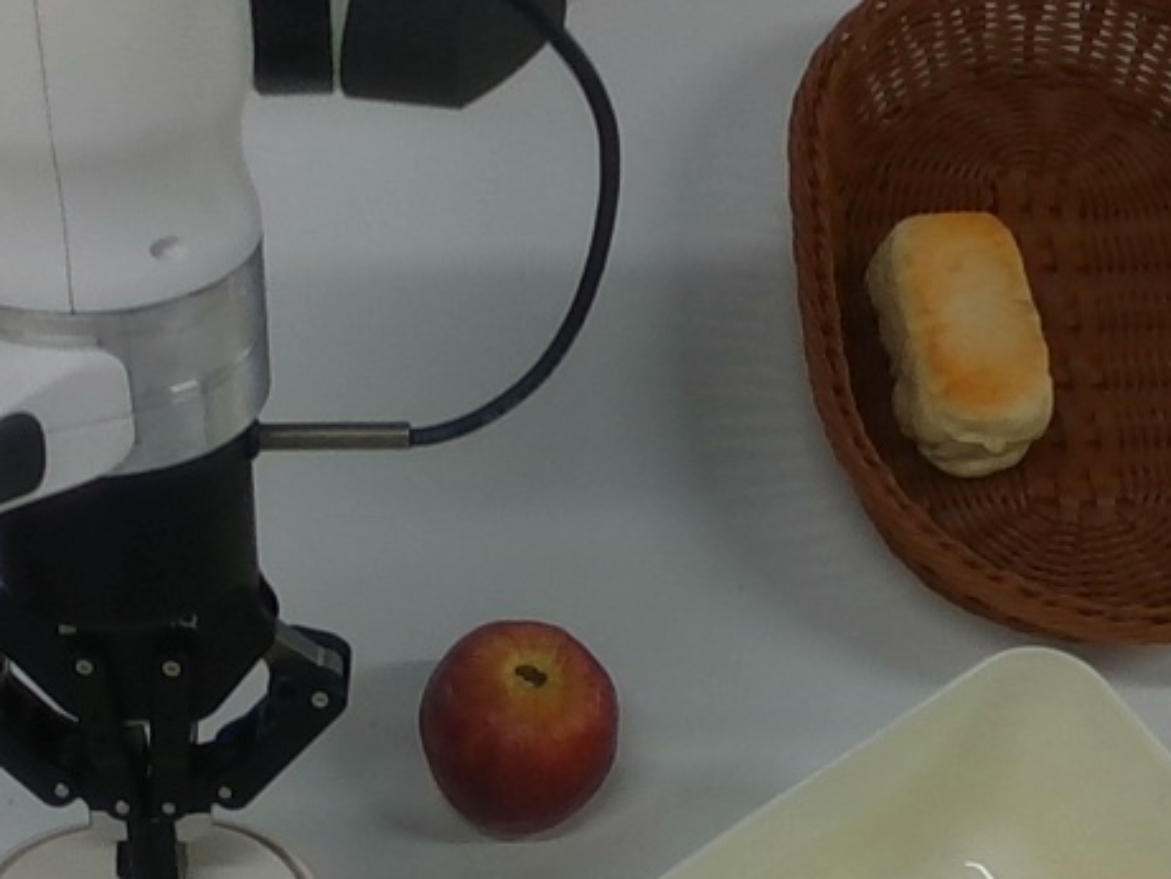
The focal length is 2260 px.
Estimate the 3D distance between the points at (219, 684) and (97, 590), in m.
0.07
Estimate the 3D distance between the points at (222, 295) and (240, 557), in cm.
8.9
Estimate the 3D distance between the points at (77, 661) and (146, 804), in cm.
7.1
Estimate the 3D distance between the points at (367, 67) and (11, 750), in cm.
22.5
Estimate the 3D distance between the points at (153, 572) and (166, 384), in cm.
6.0
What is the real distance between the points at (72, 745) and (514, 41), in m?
0.25
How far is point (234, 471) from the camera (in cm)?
61.2
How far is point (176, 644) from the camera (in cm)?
65.4
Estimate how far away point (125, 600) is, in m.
0.61
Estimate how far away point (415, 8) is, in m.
0.58
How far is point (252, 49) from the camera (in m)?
0.54
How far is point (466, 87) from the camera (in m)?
0.62
